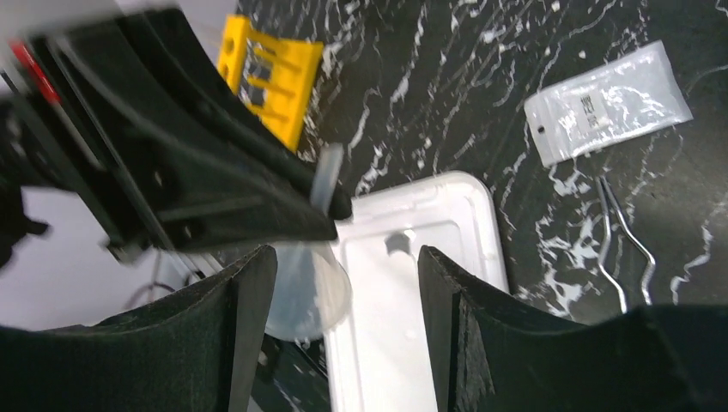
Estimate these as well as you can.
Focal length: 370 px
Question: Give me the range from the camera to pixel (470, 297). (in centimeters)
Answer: 8.9

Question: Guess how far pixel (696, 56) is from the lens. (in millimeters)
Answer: 244

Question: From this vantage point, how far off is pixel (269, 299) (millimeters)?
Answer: 138

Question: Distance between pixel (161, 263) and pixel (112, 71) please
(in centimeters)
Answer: 73.7

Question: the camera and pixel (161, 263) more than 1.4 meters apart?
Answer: no

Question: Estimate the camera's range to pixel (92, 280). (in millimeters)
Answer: 698

